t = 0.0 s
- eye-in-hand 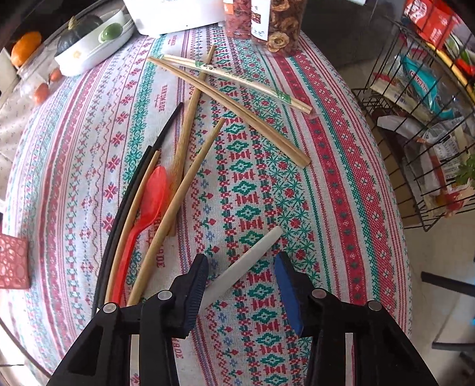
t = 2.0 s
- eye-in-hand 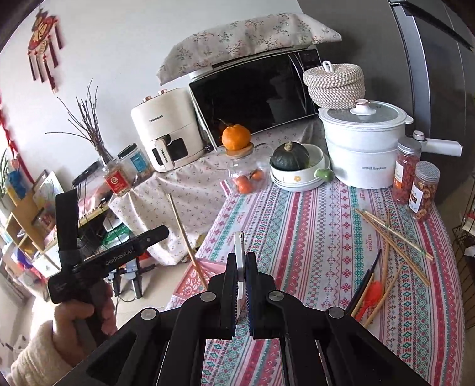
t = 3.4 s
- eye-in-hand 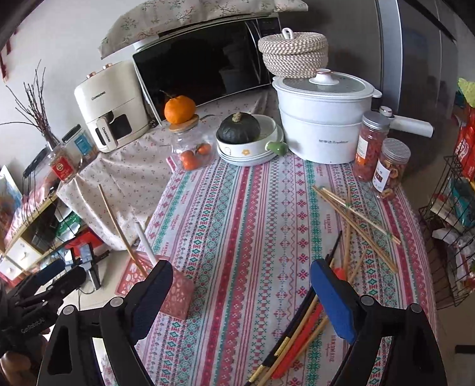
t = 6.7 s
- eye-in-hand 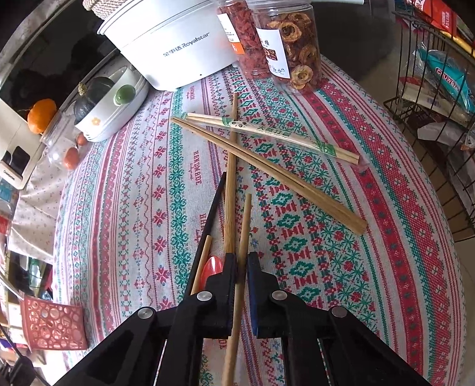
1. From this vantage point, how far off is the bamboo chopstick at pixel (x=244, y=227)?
13.6 cm
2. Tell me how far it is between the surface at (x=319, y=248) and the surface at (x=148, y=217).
16.2 cm
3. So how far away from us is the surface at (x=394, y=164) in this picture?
11.8 cm
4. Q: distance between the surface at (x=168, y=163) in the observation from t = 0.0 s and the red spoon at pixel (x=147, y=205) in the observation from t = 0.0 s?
3.8 cm
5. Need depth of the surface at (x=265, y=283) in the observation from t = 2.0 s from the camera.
8.6 cm
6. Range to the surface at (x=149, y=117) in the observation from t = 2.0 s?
60.2 cm
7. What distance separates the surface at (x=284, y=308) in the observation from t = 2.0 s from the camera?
6.7 cm
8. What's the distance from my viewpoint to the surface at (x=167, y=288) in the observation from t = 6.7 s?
14.4 cm
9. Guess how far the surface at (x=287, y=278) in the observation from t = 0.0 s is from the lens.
8.9 cm
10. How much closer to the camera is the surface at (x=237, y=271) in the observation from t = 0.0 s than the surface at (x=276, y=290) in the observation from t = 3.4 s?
15.0 cm
